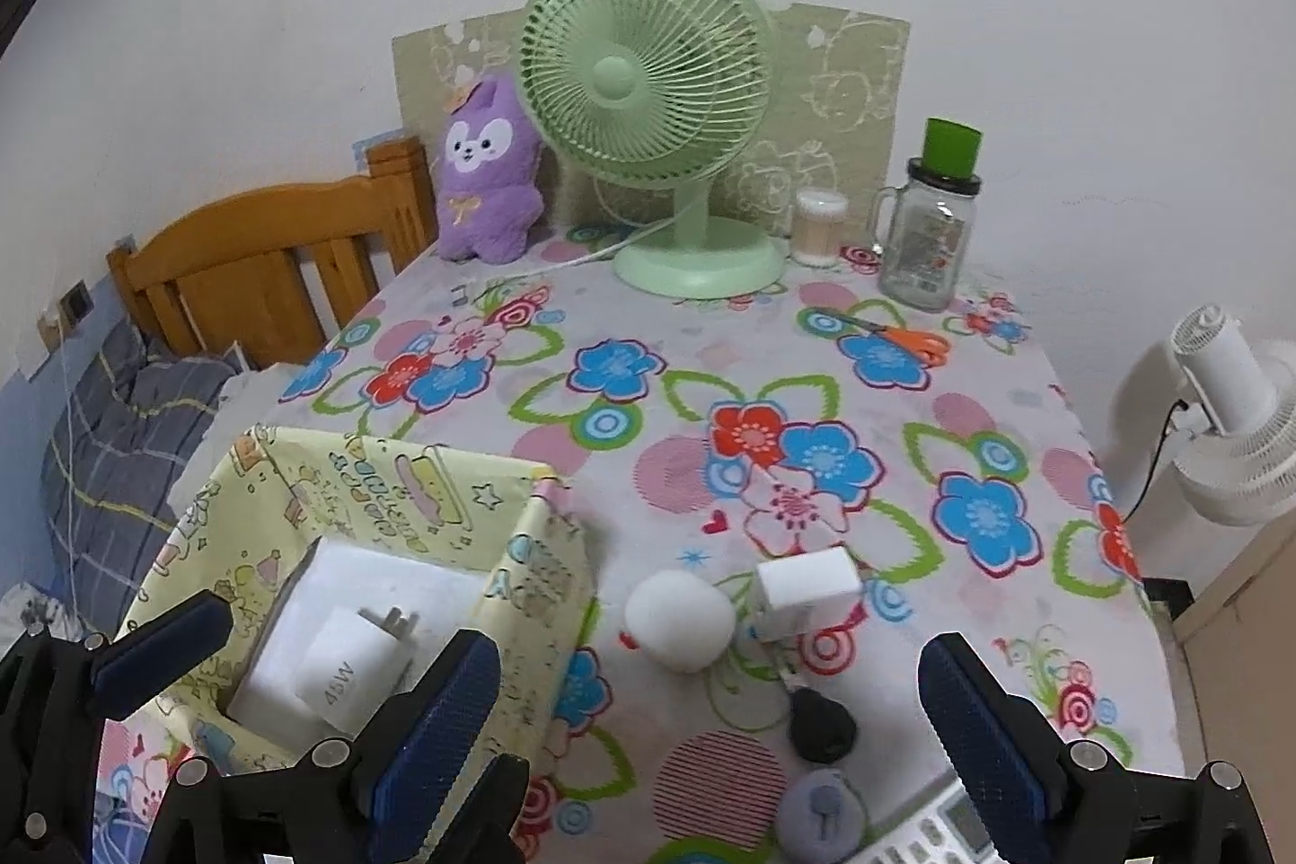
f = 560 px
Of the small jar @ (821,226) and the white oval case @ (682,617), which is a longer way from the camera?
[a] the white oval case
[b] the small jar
b
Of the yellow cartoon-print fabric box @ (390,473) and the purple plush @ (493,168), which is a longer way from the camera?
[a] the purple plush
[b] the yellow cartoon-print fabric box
a
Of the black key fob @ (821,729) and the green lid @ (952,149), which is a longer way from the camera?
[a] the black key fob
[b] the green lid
b
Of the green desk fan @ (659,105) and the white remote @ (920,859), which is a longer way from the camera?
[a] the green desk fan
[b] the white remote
a
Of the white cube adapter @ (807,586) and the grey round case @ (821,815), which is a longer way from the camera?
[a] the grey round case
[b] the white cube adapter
b
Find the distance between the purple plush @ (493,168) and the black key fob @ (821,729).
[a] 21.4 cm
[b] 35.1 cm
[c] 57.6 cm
c
